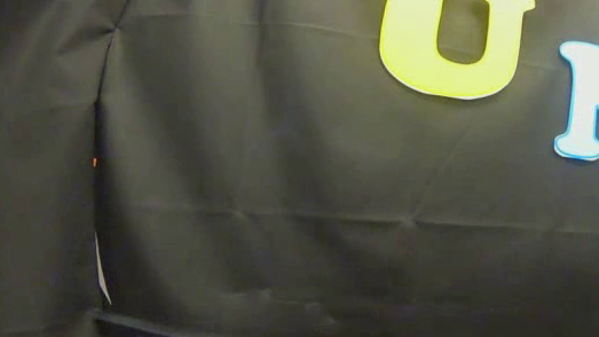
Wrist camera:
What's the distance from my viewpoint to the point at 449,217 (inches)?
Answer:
26.1 in
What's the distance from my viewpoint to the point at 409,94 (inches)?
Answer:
26.3 in
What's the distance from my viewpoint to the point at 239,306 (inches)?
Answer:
25.8 in
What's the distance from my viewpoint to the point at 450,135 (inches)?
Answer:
26.1 in
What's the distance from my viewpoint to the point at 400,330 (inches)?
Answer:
26.6 in
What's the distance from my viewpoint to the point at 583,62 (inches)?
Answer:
23.6 in
